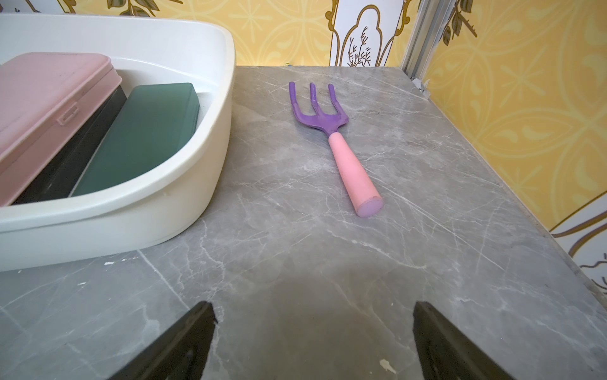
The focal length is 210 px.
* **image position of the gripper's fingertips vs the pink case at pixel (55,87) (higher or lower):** lower
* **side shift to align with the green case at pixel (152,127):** left: 0.16 meters
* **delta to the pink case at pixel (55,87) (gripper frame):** left: 0.23 meters / up: 0.08 meters / forward: 0.15 meters
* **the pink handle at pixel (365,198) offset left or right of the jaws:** right: 0.05 meters
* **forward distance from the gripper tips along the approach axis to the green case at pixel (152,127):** 0.16 meters
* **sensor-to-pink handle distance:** 0.19 meters
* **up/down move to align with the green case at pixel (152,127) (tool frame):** up: 0.04 meters
